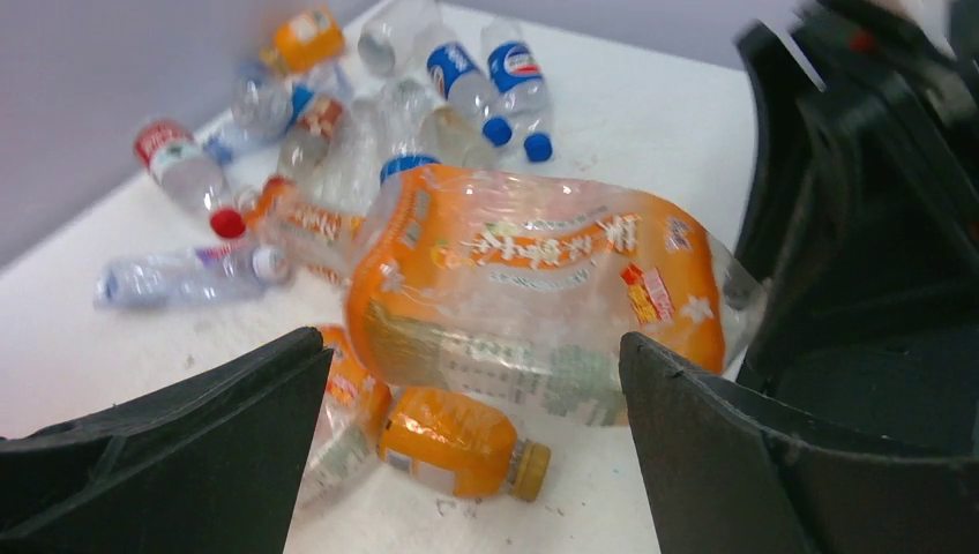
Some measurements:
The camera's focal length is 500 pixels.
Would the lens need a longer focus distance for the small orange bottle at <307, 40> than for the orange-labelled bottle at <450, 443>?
Yes.
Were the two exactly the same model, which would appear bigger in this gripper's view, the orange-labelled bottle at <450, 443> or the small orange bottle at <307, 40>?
The orange-labelled bottle.
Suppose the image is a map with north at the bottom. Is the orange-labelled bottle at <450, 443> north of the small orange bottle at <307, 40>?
Yes.
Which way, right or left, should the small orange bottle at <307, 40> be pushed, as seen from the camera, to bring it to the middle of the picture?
Right.
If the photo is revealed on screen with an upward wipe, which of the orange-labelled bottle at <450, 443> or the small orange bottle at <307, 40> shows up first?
The orange-labelled bottle.
